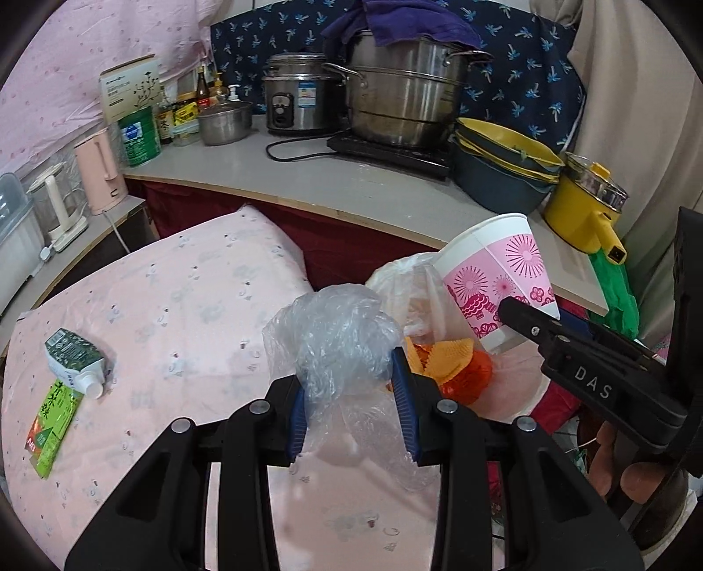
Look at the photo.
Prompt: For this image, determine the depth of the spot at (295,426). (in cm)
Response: Roughly 7.4 centimeters.

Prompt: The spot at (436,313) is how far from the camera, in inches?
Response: 16.6 inches or so.

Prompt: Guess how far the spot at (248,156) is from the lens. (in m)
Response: 0.583 meters.

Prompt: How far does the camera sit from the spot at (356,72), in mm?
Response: About 409 millimeters from the camera.

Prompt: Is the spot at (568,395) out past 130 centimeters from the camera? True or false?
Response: False.

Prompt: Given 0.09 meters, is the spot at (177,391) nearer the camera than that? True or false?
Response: False.

